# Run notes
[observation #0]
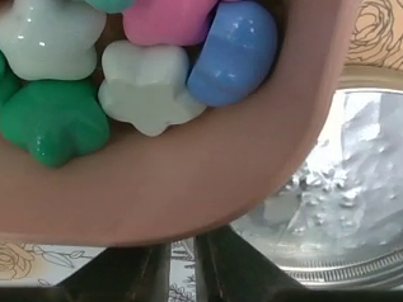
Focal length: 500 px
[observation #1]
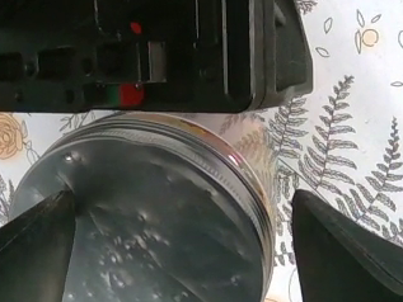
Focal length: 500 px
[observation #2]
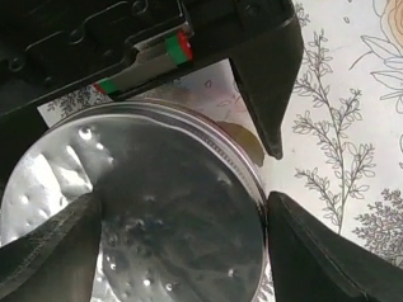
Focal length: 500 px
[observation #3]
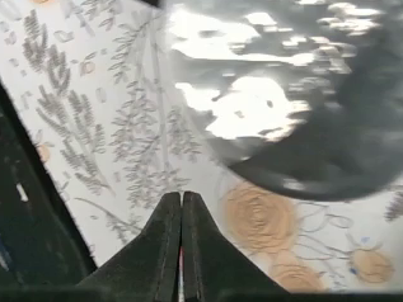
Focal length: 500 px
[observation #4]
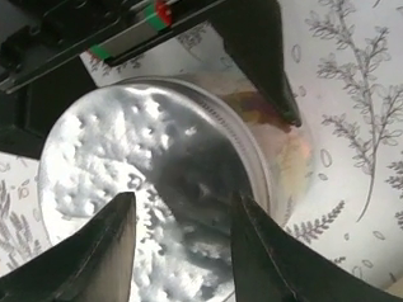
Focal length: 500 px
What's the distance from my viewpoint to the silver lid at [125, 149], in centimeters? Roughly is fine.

16 cm

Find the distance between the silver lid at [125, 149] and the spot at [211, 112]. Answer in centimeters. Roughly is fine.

3 cm

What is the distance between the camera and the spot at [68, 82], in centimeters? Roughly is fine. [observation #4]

22 cm

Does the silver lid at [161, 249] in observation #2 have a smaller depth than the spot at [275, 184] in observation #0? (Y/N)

N

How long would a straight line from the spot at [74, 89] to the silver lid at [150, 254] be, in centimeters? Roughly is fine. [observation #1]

6 cm

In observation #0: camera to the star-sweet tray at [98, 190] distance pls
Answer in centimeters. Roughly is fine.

11 cm

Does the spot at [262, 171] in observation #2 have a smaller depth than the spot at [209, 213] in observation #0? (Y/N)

N

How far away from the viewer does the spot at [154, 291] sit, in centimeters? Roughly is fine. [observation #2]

16 cm

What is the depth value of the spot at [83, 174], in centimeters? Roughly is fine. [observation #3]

29 cm

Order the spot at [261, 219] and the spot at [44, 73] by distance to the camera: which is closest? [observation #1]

The spot at [44, 73]

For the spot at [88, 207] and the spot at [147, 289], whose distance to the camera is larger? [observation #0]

The spot at [88, 207]

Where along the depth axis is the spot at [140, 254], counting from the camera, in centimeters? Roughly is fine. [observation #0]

10 cm

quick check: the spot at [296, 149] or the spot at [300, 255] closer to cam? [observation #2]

The spot at [300, 255]

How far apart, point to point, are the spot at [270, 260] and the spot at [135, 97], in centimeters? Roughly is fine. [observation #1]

7 cm

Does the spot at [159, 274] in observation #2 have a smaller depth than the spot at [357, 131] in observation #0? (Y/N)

N

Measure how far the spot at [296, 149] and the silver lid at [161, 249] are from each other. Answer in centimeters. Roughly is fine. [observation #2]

11 cm

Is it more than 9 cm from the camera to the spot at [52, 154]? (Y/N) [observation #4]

Y

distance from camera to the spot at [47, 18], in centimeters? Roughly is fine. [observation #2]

14 cm

